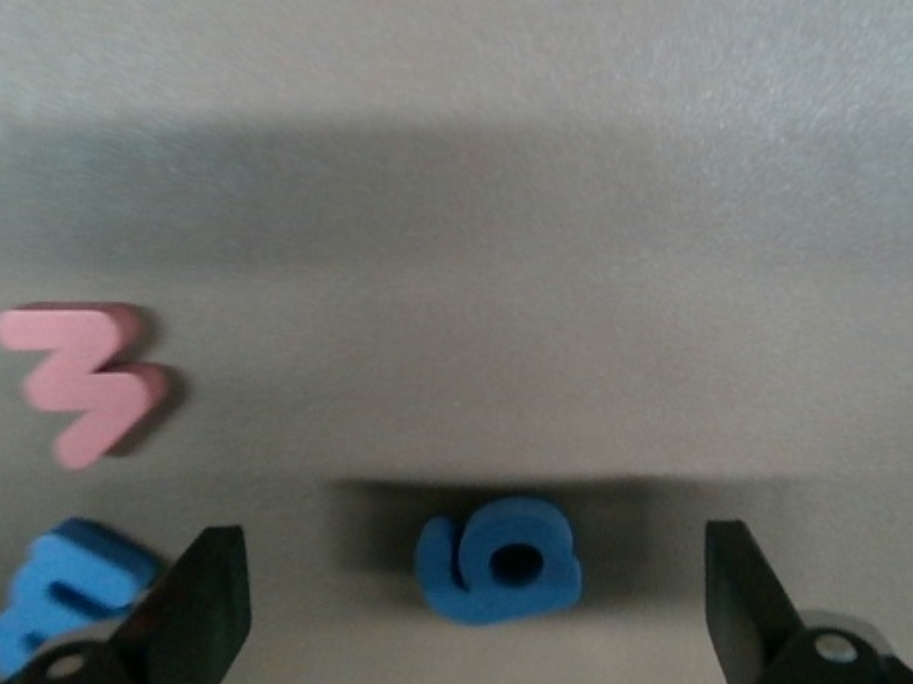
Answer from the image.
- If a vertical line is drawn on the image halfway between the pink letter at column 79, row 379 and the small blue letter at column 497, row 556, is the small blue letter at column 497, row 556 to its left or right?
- right
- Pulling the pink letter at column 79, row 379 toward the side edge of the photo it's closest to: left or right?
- left
